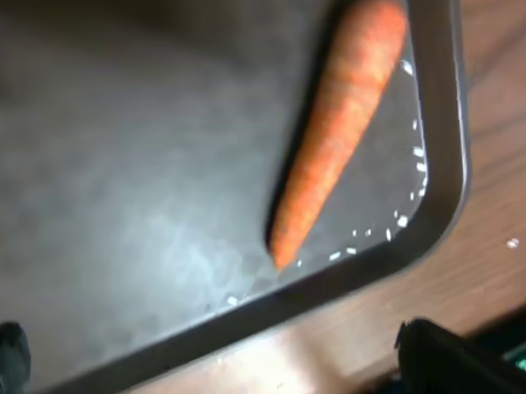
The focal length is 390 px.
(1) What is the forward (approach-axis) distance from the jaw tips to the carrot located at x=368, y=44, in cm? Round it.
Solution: around 10 centimetres
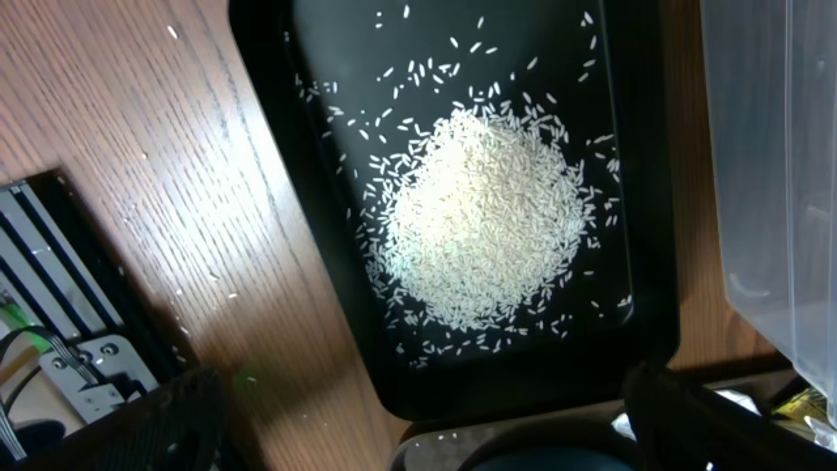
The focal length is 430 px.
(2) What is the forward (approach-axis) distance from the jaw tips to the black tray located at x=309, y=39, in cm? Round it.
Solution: around 18 centimetres
